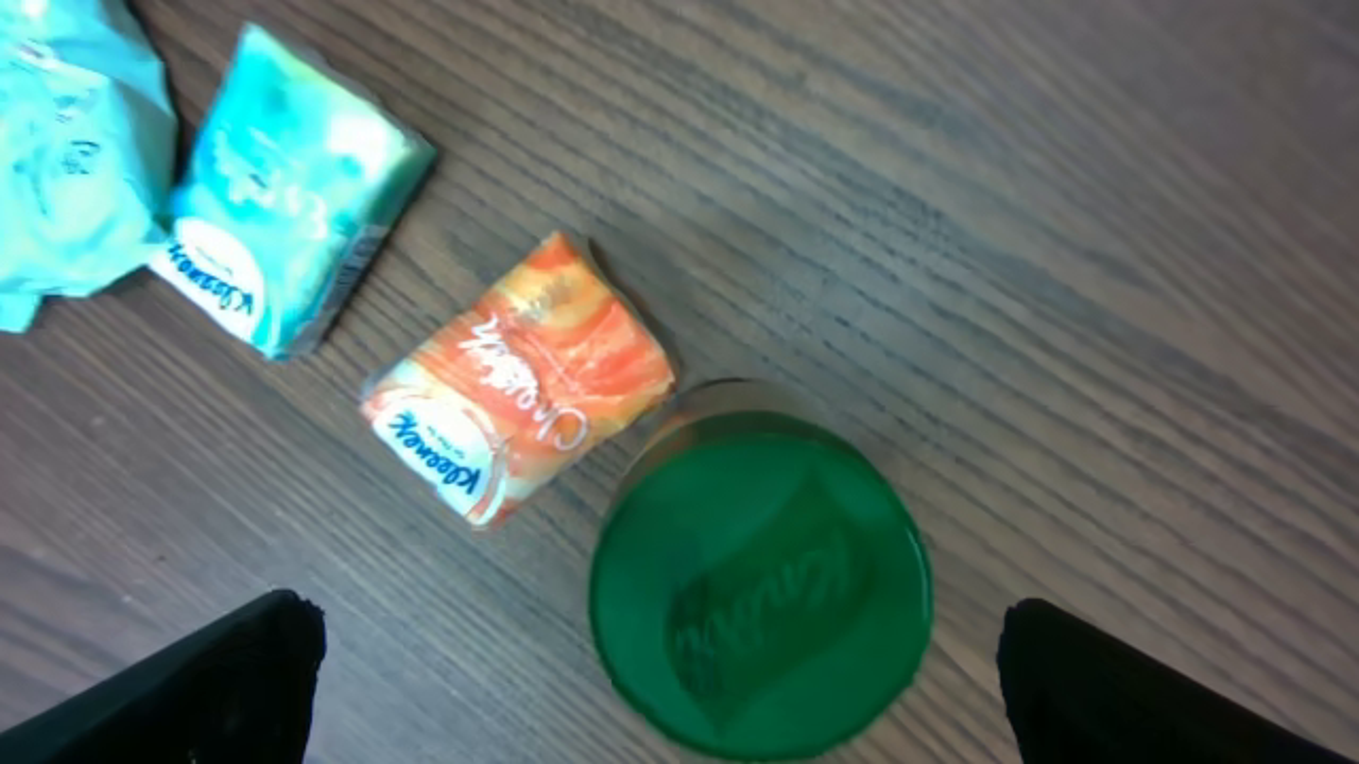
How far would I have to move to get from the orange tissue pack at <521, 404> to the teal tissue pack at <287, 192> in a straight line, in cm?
They're about 8.2 centimeters apart.
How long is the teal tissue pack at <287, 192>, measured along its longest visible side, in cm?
Estimated 7.3 centimeters.
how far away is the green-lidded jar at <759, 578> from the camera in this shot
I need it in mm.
About 128 millimeters.
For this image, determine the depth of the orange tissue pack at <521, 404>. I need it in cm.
About 18.1 centimeters.
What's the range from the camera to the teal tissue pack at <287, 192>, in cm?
Maybe 17.8 centimeters.
